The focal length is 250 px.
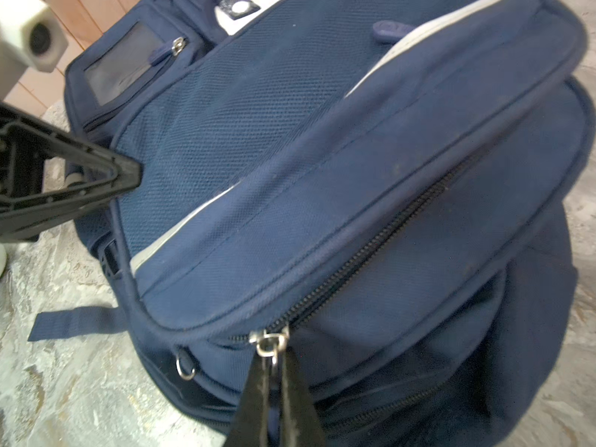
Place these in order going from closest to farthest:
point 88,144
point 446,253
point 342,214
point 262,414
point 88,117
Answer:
point 262,414, point 342,214, point 446,253, point 88,144, point 88,117

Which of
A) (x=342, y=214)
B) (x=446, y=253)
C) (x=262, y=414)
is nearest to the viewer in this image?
(x=262, y=414)

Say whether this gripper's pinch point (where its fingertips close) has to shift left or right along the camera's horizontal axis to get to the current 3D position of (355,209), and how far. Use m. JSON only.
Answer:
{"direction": "right", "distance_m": 0.030}

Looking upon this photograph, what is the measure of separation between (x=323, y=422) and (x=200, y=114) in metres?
0.157

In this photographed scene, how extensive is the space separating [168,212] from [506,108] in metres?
0.148

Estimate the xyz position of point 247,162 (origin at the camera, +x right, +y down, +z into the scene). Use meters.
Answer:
(-0.025, -0.027, 0.117)

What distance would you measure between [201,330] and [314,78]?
118 millimetres

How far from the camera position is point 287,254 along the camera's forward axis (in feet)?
0.276

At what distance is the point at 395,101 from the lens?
101mm

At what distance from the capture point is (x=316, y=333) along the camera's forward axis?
0.308ft

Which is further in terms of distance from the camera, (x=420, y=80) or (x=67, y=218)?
(x=67, y=218)

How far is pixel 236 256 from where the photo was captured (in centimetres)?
9.2

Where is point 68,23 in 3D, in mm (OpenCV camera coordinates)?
(-470, -386, 456)

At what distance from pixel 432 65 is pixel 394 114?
0.085 feet

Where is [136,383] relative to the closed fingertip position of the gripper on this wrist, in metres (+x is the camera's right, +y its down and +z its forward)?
(-0.118, 0.071, 0.095)

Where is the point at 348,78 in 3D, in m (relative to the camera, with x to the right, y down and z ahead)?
(0.023, -0.063, 0.118)

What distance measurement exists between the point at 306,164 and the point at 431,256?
0.199 ft

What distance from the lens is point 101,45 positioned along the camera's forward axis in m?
0.204

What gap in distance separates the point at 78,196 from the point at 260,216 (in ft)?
0.386

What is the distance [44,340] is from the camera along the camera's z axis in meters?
0.218

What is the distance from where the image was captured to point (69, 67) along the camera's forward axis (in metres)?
0.201

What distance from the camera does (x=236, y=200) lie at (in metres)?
0.097

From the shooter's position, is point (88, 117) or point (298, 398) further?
point (88, 117)

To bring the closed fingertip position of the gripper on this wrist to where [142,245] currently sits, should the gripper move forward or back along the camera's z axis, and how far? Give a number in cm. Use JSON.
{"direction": "forward", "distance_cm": 2.3}

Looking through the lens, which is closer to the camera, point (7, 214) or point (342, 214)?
point (342, 214)

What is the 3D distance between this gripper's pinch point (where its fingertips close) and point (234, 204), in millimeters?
57

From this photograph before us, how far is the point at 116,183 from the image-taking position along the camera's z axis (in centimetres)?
13.8
